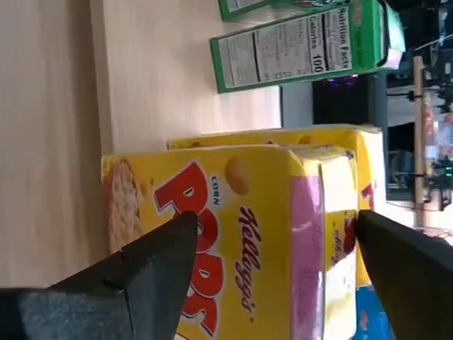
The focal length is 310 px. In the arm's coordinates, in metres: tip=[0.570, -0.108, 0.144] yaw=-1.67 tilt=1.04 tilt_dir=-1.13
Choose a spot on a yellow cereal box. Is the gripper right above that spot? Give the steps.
Yellow cereal box: pixel (238, 235)
Where the gripper would land: (282, 221)
Gap right in the image ≈ -0.017 m
Gap up in the image ≈ -0.004 m
Image right, in the arm's axes = (cos(yaw), sin(yaw)) = (cos(-1.67), sin(-1.67)) = (-0.099, -0.995)
Image up, in the arm's axes = (-sin(yaw), cos(yaw)) = (0.995, -0.099)
Move = gap right × image right + gap up × image up = -0.017 × (-0.099, -0.995) + (-0.004) × (0.995, -0.099) = (-0.002, 0.017) m
New position = tip + move = (0.570, -0.108) + (-0.002, 0.017) = (0.568, -0.091) m
Length of the move = √((-0.002)² + 0.017²) = 0.017 m
Lined up (within 0.02 m)? 0.017 < 0.02, so yes
